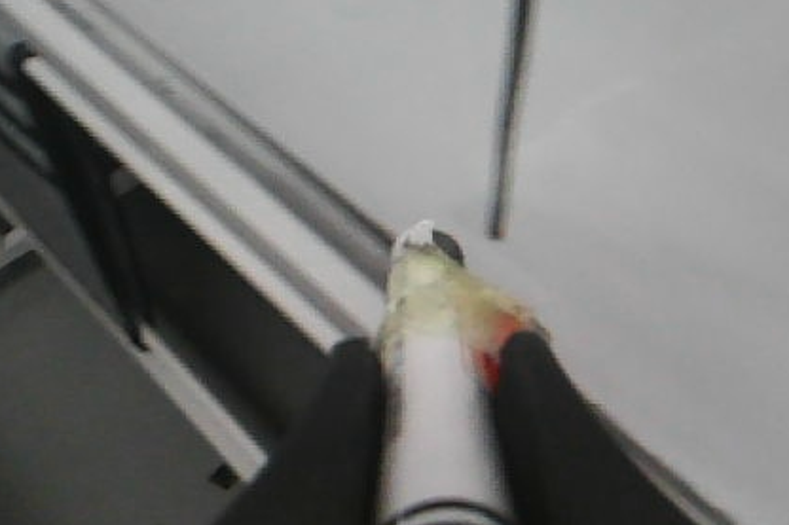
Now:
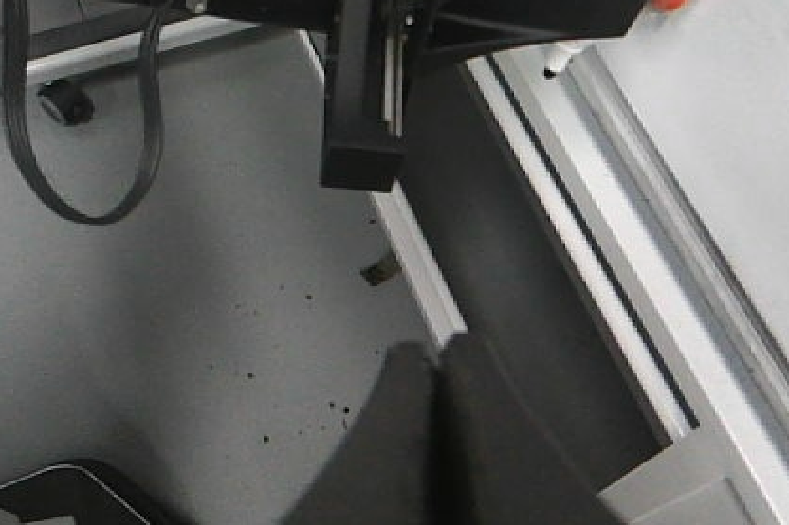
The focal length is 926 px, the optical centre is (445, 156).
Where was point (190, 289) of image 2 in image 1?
out of view
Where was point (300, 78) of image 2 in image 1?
[85, 296]
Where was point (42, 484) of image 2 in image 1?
out of view
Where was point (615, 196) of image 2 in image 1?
[289, 224]
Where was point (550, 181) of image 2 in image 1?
[244, 247]
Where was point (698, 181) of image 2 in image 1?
[322, 150]
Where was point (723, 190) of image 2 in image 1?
[342, 145]
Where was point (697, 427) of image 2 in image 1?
hidden
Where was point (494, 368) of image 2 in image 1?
on the gripper
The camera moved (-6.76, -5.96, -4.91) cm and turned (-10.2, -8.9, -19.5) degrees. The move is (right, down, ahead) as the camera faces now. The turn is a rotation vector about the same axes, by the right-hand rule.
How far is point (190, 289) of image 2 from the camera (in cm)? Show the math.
In image 1: out of view, so can't triangulate
Depth by eye ~ 115.4 cm
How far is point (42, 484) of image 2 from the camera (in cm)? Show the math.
In image 1: out of view, so can't triangulate
Depth by eye ~ 91.9 cm
